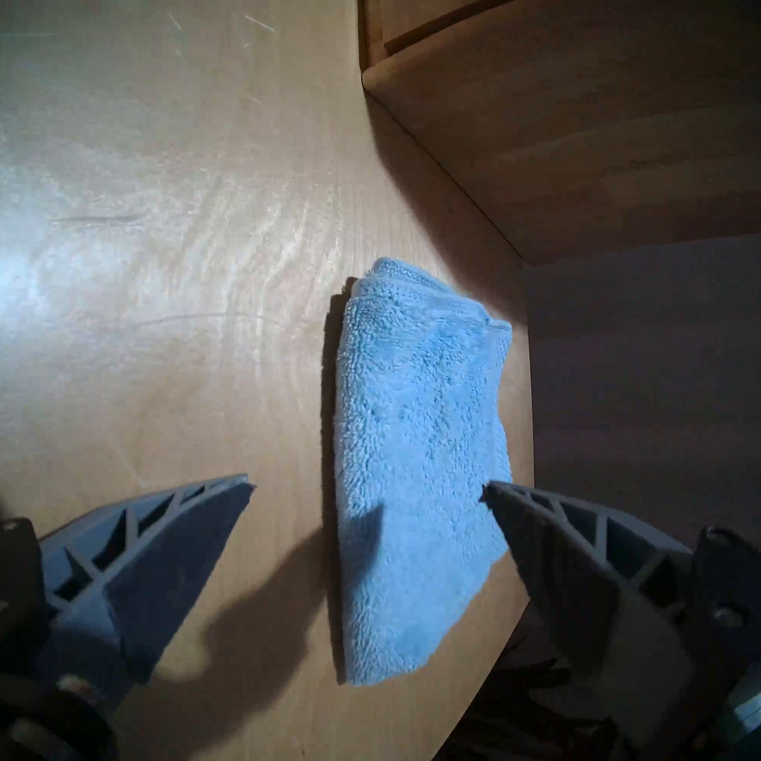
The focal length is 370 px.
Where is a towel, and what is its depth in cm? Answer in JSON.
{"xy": [417, 452], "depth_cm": 18.5}
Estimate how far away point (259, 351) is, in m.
0.131
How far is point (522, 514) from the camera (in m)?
0.090
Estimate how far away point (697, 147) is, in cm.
21.4
